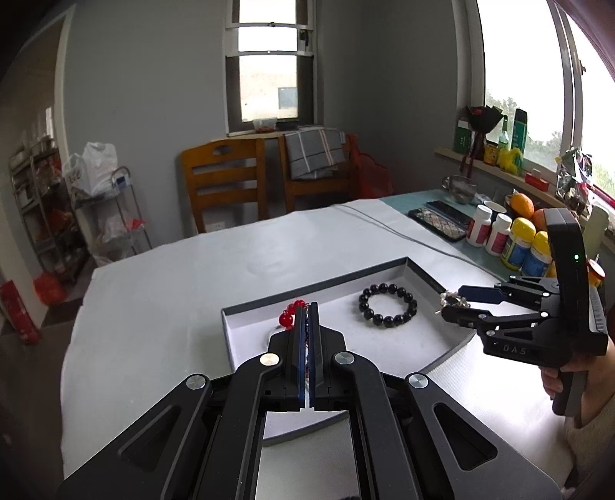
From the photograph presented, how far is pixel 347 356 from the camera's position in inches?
3.01

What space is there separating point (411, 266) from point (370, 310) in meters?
0.112

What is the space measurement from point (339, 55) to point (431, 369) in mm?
1459

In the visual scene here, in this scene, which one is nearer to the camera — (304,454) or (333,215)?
(304,454)

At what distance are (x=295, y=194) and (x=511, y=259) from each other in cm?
99.0

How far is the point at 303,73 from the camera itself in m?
1.077

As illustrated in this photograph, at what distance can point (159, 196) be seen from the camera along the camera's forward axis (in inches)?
40.09

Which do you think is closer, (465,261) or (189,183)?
(465,261)

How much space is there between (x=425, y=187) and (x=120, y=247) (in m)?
1.490

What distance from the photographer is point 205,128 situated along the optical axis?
3.205 ft

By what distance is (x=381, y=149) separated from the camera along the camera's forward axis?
1.224 meters

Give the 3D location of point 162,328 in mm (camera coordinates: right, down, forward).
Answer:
(-213, 109, 289)

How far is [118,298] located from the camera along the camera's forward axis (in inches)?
13.01

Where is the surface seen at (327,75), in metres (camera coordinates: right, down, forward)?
(0.110, -0.984, 1.029)

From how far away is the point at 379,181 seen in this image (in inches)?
44.35

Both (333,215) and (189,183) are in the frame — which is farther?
(189,183)

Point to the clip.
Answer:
(452, 299)

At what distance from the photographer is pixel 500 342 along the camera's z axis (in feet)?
0.400
